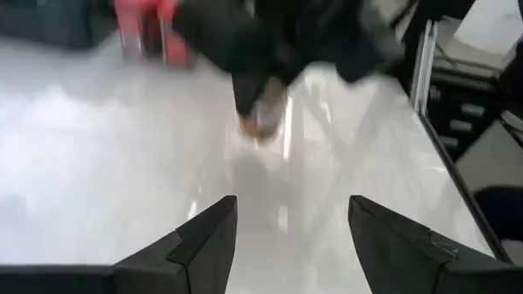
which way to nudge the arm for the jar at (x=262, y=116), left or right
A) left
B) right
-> A
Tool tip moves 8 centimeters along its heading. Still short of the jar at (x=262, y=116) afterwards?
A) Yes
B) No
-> A
